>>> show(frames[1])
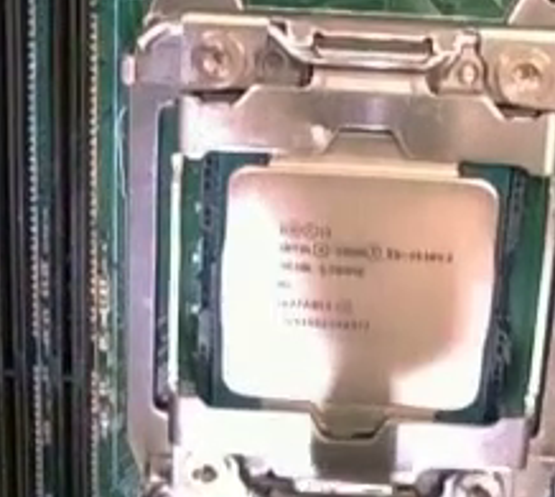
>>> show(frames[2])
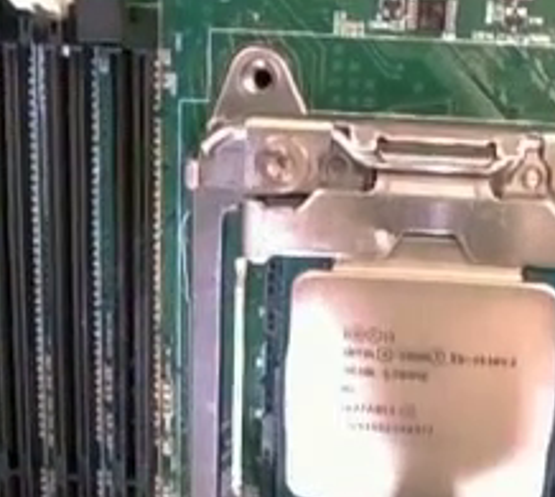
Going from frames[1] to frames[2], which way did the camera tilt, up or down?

up

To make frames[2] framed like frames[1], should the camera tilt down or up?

down

